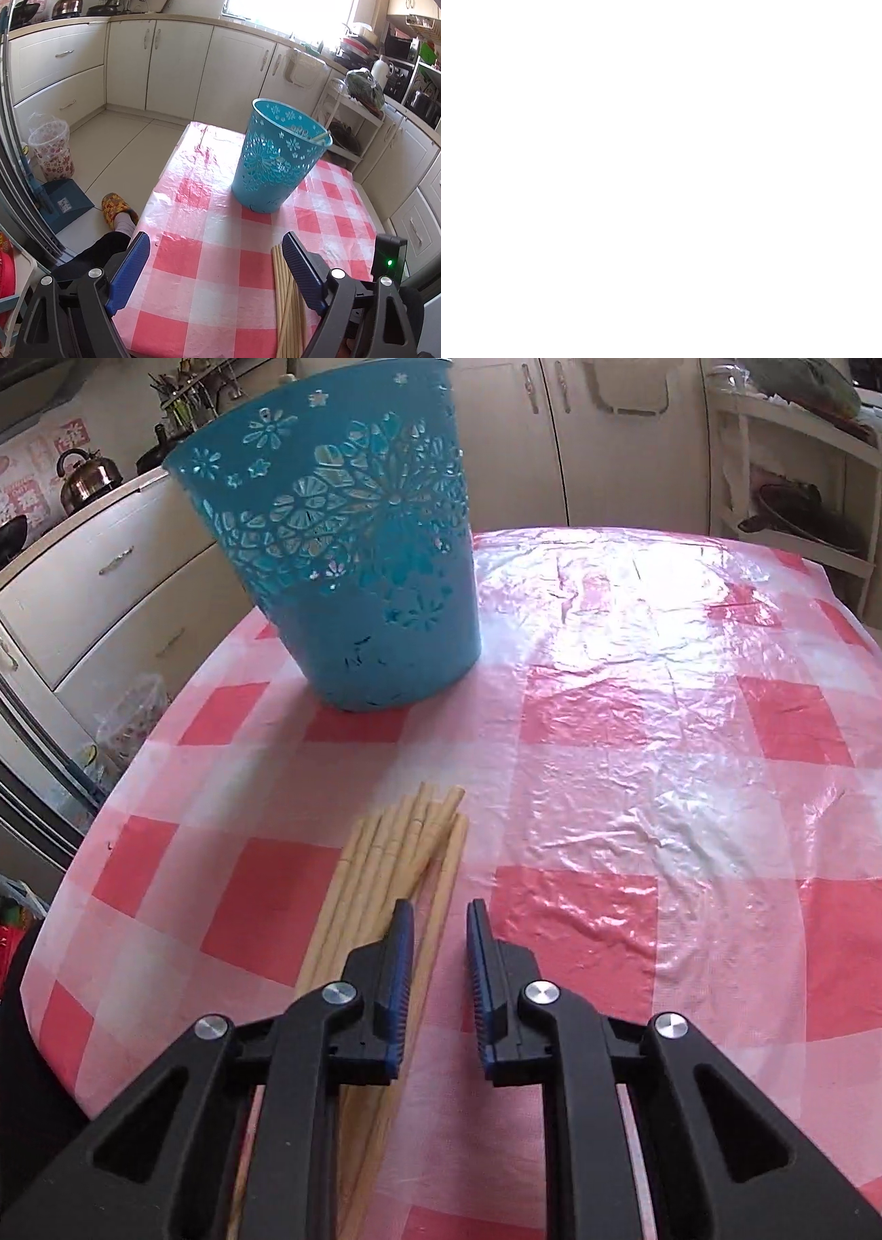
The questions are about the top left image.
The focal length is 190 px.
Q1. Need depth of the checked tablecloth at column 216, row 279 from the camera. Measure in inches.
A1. From where the picture was taken, the checked tablecloth at column 216, row 279 is about 8.5 in away.

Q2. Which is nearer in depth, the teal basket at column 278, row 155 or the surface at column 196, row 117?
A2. For the teal basket at column 278, row 155 versus the surface at column 196, row 117, closer to the camera is the teal basket at column 278, row 155.

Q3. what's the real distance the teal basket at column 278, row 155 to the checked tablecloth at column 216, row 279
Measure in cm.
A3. Going straight from the teal basket at column 278, row 155 to the checked tablecloth at column 216, row 279 covers 17.7 cm.

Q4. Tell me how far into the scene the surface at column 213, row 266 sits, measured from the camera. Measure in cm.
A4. The surface at column 213, row 266 lies at roughly 22.9 cm from the camera.

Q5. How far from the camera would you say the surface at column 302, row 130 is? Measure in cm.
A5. The surface at column 302, row 130 has a depth from the camera of 31.5 cm.

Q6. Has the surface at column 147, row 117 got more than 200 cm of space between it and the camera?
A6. no

